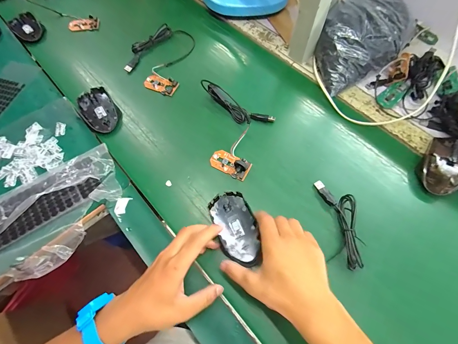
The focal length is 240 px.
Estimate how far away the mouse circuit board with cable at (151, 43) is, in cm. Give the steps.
Endpoints: (170, 27), (145, 87)
Physical span ≈ 14.1 cm
Apparent span = sqrt((170 - 145)^2 + (87 - 27)^2) = 65 px
Distance from the camera = focal length * physical span / apparent span = 240 * 14.1 / 65 = 52.1 cm
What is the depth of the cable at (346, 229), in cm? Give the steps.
Endpoints: (318, 180), (355, 269)
Physical span ≈ 14.4 cm
Apparent span = sqrt((355 - 318)^2 + (269 - 180)^2) = 96 px
Distance from the camera = focal length * physical span / apparent span = 240 * 14.4 / 96 = 36.0 cm
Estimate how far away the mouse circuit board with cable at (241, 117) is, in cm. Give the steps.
Endpoints: (200, 82), (274, 121)
Physical span ≈ 15.2 cm
Apparent span = sqrt((274 - 200)^2 + (121 - 82)^2) = 84 px
Distance from the camera = focal length * physical span / apparent span = 240 * 15.2 / 84 = 43.4 cm
